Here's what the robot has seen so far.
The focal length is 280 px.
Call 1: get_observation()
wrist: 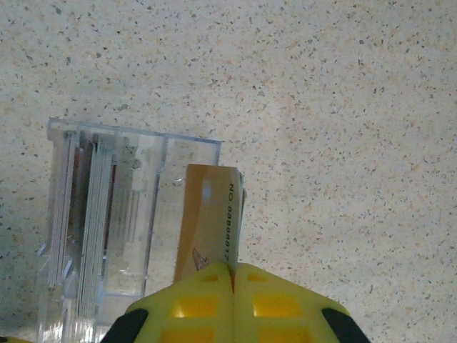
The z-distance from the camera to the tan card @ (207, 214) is 11.4cm.
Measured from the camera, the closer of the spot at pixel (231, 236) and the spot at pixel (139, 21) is the spot at pixel (231, 236).
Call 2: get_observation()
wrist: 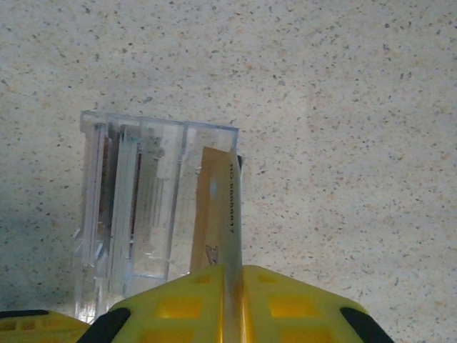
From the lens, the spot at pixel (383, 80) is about 21.6cm away.
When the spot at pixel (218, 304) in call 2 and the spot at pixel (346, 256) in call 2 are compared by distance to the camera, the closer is the spot at pixel (218, 304) in call 2.
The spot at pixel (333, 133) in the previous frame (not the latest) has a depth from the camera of 22.4cm.
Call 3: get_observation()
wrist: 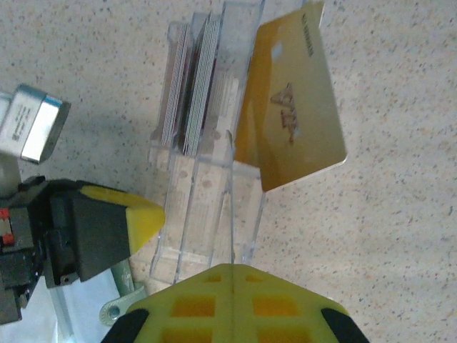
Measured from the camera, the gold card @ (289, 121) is 14.1cm away.
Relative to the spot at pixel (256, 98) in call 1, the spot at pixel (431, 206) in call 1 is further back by 3.3cm.
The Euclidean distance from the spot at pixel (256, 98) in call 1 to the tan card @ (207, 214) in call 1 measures 12.6cm.
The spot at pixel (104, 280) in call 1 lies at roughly 21.2cm from the camera.
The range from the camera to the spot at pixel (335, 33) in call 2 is 20.9cm.
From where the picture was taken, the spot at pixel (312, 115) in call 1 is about 22.0cm away.
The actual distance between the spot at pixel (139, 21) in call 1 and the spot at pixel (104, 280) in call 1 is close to 19.2cm.
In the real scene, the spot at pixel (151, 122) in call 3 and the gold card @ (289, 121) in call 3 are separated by 15.7cm, point to point.
